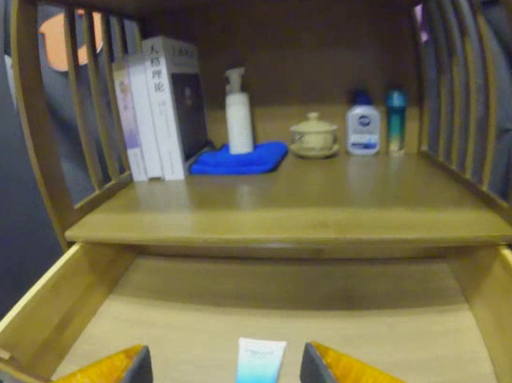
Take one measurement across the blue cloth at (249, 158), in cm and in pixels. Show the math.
Physical span ≈ 15.0 cm
Endpoints: (193, 163), (284, 155)
Apparent span = sqrt((284 - 193)^2 + (163 - 155)^2) = 91 px
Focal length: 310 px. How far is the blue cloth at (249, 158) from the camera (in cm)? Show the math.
Depth = focal length * physical span / apparent span = 310 * 15.0 / 91 = 51.1 cm
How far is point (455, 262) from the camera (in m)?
0.336
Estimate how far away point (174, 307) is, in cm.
36.8
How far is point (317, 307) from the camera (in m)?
0.341
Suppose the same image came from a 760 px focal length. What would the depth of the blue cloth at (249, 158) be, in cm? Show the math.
Depth = focal length * physical span / apparent span = 760 * 15.0 / 91 = 125.3 cm
